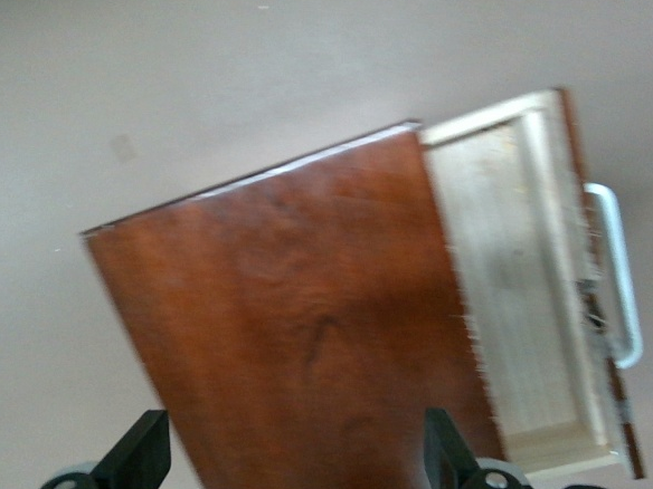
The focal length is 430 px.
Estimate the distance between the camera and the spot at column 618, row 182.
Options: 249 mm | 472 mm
472 mm

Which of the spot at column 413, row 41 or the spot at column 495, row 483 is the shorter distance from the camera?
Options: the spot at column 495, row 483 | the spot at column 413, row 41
the spot at column 495, row 483

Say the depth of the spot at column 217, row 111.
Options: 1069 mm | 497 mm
497 mm

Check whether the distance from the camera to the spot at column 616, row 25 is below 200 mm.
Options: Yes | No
No

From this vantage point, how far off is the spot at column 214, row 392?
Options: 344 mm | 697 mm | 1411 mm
344 mm

